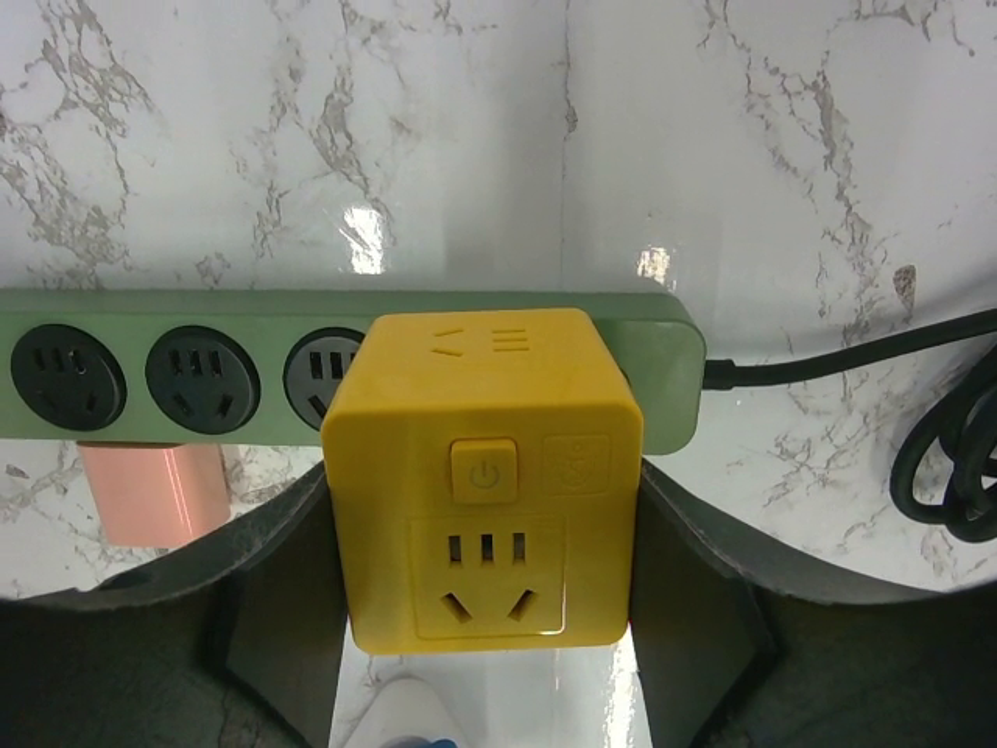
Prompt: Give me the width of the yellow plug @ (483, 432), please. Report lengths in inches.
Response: Looks like 2.2 in.

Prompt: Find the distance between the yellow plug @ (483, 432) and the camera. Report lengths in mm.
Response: 110 mm.

